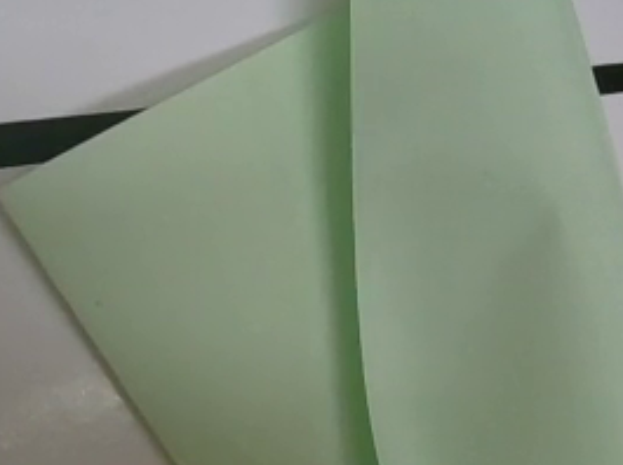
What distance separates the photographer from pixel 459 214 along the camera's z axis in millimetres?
100

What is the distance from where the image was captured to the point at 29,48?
0.089 meters

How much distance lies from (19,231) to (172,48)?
0.078 ft

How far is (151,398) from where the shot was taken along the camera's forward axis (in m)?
0.087

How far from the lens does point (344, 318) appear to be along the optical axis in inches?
3.81

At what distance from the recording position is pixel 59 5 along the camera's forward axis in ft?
0.297

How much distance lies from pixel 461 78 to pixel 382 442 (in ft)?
0.133

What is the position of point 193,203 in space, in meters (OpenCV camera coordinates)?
(-0.011, -0.003, 0.092)

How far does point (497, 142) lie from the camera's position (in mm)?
102

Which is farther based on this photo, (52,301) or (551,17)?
(551,17)

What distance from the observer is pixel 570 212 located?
0.102m

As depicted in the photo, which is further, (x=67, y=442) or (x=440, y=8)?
(x=440, y=8)

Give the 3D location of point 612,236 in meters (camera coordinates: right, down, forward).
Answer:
(0.035, 0.000, 0.104)

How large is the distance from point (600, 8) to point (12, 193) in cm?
7.9

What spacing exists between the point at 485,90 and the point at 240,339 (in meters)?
0.039

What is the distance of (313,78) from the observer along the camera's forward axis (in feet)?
0.330

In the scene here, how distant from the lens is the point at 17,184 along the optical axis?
86 mm

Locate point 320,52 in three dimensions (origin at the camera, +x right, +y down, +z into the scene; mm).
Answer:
(1, -19, 101)

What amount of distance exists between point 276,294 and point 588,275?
0.035 metres
